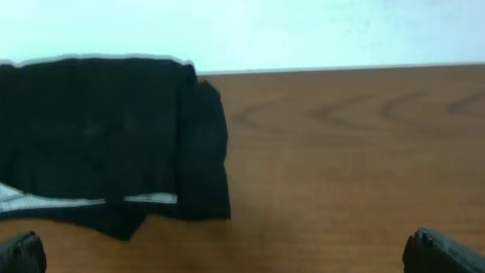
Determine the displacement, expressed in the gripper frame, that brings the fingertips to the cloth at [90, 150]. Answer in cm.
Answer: left by 15.5 cm / down by 15.6 cm / forward by 30.1 cm
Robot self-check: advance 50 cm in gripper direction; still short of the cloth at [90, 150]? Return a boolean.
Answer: false
